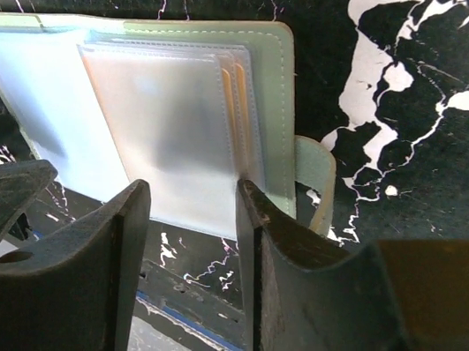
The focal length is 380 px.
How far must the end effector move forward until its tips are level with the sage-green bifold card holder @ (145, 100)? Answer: About 3.0 cm.
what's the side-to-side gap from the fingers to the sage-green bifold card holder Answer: 1.8 cm left.
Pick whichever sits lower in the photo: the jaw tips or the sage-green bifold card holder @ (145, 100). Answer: The jaw tips.
